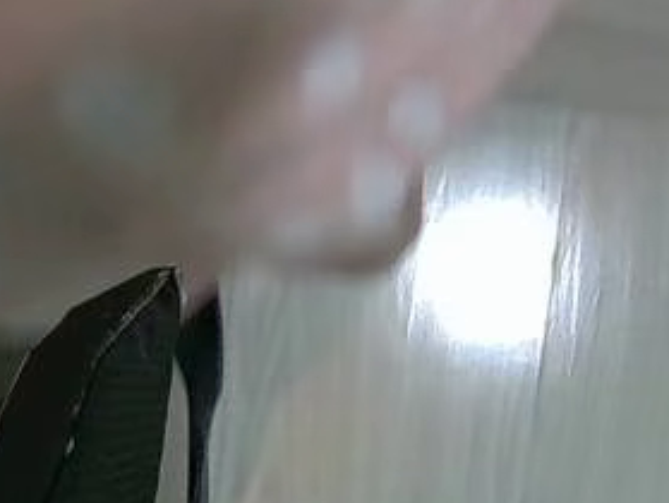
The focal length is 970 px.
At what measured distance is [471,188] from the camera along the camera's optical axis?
61.3cm

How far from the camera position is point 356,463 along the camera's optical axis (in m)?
0.622

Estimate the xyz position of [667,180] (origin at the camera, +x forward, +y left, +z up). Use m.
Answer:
(0.611, -0.214, 0.046)

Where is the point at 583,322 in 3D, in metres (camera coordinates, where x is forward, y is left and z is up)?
(0.619, -0.160, -0.045)

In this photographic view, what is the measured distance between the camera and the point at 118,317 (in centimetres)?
9.5

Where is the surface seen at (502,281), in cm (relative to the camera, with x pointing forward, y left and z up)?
(61.9, -10.8, -1.9)

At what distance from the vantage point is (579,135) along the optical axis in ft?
1.996

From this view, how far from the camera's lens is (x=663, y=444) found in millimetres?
627

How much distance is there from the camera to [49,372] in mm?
86

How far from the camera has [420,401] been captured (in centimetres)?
62.0

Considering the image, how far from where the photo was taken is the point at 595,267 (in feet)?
2.022

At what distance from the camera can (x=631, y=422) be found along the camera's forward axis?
624 mm
